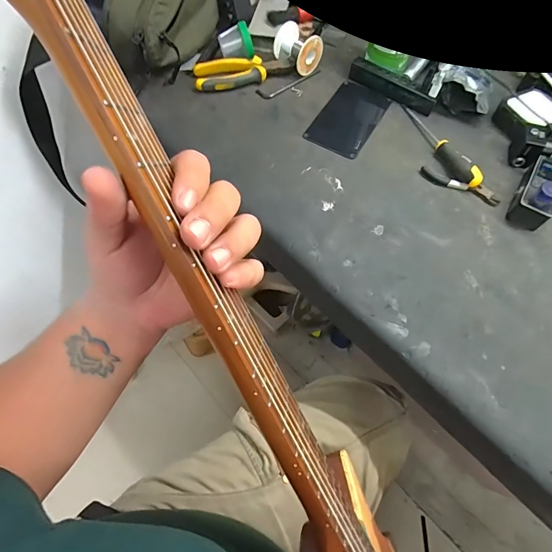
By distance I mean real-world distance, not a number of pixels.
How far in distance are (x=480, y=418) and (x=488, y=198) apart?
10.76 inches

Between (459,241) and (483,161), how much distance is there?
139 mm

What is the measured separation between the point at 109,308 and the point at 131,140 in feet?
0.42

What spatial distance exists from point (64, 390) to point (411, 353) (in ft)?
1.04

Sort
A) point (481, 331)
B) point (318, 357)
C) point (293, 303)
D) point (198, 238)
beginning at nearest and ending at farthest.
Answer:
point (198, 238) → point (481, 331) → point (293, 303) → point (318, 357)

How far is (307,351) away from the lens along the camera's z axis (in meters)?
1.13

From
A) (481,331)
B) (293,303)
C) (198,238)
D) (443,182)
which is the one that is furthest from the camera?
(293,303)

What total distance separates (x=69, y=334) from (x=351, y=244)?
30.1 centimetres

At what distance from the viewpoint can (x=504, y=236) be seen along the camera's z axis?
42.8 centimetres

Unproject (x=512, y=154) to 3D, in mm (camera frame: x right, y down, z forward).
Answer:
(328, -168, 484)

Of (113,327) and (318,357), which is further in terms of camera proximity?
(318,357)

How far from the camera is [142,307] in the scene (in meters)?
0.26

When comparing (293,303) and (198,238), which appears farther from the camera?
(293,303)

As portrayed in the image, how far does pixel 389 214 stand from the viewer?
44.0cm

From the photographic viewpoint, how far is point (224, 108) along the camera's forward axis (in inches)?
20.17

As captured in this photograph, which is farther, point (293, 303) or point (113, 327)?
point (293, 303)

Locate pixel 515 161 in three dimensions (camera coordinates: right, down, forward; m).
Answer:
(0.324, -0.155, 0.472)

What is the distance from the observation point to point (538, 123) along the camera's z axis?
481 millimetres

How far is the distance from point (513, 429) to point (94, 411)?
378mm

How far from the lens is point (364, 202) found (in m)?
0.45

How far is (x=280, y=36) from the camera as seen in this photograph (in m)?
0.54

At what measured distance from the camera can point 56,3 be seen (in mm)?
164

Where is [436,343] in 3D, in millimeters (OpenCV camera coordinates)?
(169, 71, 368)
